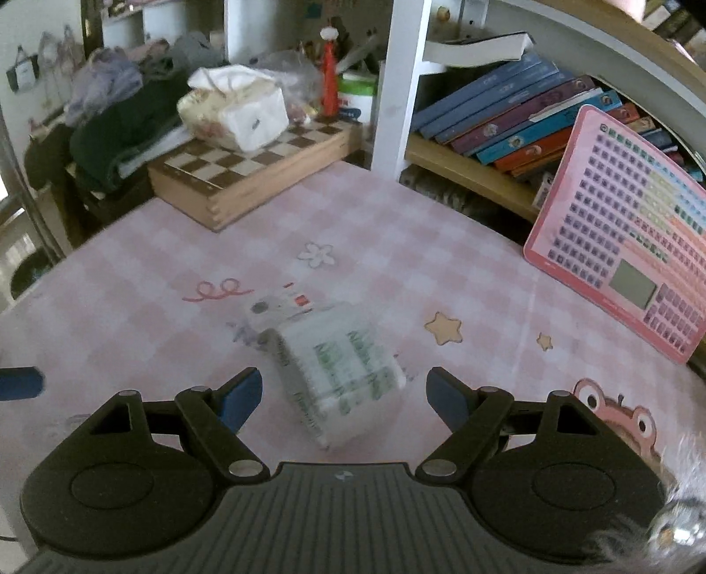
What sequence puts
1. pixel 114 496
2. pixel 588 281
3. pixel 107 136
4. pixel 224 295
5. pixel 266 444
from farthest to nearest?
pixel 107 136, pixel 588 281, pixel 224 295, pixel 266 444, pixel 114 496

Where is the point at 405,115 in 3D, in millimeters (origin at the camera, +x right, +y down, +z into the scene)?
(80, -226, 368)

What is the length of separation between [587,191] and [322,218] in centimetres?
31.8

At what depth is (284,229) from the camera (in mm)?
347

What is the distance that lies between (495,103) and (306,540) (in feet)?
1.59

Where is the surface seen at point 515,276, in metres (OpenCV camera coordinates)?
(0.195, -0.020, 0.335)

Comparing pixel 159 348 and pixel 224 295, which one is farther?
pixel 224 295

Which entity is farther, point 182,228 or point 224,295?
point 182,228

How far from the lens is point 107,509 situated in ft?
0.12

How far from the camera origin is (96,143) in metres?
0.36

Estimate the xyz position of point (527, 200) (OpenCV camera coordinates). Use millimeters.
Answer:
(247, -124, 376)

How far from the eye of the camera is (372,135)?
501 millimetres

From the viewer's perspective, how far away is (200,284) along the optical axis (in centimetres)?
28.9

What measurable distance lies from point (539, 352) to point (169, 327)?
0.34 metres

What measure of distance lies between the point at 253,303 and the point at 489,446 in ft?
0.80

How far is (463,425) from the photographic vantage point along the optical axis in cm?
7.1

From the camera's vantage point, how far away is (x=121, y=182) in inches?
14.02

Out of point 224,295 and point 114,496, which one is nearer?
point 114,496

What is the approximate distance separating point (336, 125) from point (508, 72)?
0.866 feet

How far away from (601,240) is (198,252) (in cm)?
45.5

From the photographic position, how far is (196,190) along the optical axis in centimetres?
31.0

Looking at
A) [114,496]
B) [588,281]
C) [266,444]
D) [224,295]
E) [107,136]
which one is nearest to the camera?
[114,496]

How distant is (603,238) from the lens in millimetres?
295
